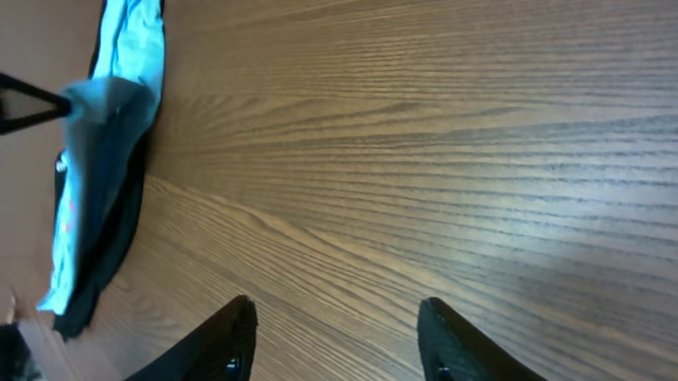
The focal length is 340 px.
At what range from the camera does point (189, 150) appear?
447 millimetres

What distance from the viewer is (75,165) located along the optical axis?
1.446ft

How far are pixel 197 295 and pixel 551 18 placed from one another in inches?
16.56

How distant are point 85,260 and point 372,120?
1.718 feet

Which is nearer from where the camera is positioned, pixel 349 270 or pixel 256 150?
pixel 349 270

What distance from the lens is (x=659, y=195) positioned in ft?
0.59

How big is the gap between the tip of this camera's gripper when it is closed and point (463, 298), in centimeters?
16.4

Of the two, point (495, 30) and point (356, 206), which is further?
point (356, 206)

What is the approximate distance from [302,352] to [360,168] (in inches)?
6.68

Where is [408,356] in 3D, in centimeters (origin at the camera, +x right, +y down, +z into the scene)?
(5.2, 12.0, 24.6)

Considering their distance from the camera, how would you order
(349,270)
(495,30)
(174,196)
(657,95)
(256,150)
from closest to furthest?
(657,95), (495,30), (349,270), (256,150), (174,196)

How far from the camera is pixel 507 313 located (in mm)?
213

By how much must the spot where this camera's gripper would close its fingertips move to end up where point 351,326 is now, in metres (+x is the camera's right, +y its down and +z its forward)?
(0.013, 0.076, 0.182)

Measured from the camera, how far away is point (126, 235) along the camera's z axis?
506 millimetres

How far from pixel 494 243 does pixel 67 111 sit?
0.46 m

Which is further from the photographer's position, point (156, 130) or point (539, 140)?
point (156, 130)

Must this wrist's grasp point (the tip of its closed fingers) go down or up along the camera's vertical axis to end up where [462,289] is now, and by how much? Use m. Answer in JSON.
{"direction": "down", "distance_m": 0.033}

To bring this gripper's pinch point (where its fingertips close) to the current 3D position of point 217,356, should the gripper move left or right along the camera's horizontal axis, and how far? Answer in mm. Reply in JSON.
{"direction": "left", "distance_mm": 23}

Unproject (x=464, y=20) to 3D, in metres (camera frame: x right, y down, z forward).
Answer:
(0.095, -0.125, 0.252)

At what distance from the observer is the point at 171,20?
20.63 inches

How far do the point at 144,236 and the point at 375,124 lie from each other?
0.39 meters

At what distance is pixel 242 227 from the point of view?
0.37m

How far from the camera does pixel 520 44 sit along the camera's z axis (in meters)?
0.23

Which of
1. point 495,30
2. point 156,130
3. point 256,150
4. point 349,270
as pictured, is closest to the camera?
point 495,30

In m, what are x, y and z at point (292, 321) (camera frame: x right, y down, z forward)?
(-0.039, 0.120, 0.312)

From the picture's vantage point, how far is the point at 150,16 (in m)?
0.54

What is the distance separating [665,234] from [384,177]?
6.63 inches
